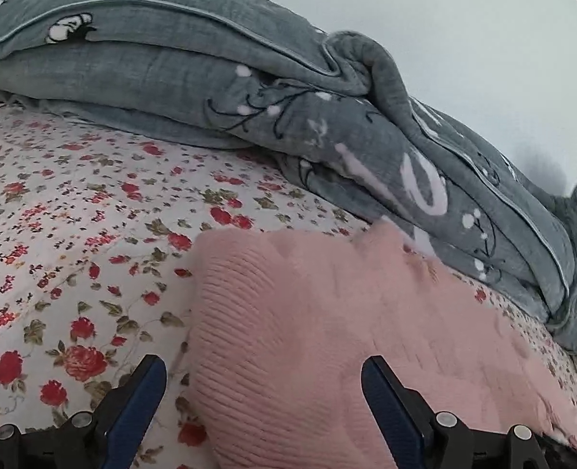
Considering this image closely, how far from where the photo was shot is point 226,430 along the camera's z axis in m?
0.098

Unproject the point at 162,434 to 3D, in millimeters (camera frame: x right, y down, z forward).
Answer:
(-54, 86, 99)

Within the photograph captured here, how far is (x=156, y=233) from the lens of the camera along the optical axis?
0.206 meters

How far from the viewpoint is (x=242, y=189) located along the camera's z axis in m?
0.322

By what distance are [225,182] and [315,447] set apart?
27.8cm

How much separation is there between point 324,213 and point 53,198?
28.4 cm

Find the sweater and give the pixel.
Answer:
(297, 331)

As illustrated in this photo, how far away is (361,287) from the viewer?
0.810 feet

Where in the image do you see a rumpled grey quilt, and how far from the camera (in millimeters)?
(182, 61), 292 millimeters

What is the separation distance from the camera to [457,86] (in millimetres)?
568

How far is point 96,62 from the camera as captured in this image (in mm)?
269

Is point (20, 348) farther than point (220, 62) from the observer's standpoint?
No

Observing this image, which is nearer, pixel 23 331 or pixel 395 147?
pixel 23 331

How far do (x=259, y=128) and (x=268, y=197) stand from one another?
0.294 ft

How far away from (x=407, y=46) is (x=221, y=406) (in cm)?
73.6

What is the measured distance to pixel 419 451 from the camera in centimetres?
5.7

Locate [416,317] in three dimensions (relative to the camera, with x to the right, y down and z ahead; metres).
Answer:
(0.122, 0.073, 0.253)

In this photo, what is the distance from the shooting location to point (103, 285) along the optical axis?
0.485ft

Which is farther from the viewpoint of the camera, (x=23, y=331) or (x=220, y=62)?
(x=220, y=62)
